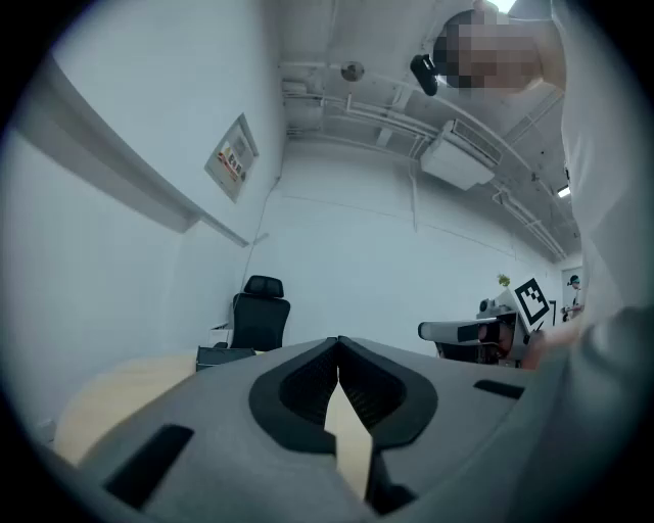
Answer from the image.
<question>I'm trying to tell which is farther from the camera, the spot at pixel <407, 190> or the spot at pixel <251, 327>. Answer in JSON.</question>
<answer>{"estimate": "spot at pixel <407, 190>"}</answer>
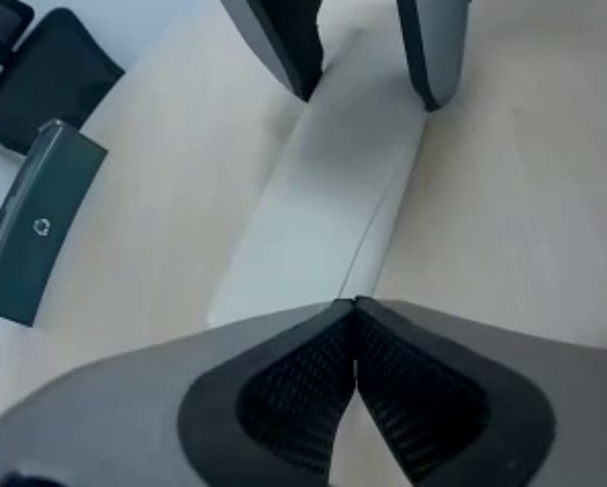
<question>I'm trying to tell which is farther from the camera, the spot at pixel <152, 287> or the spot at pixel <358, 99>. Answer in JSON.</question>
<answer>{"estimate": "spot at pixel <152, 287>"}</answer>
